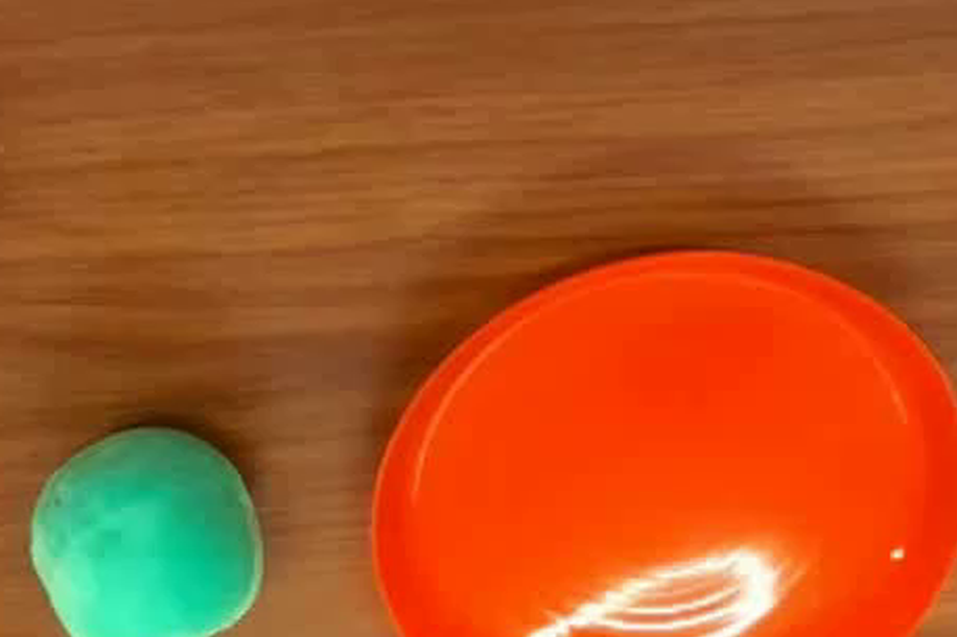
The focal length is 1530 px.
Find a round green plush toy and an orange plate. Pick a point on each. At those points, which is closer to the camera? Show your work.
Round green plush toy: at (149, 554), depth: about 41.0 cm
Orange plate: at (680, 454), depth: about 46.9 cm
Depths: 41.0 < 46.9
Closer to the camera: round green plush toy
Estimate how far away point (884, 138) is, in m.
0.420
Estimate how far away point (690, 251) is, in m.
0.418
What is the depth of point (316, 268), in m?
0.426
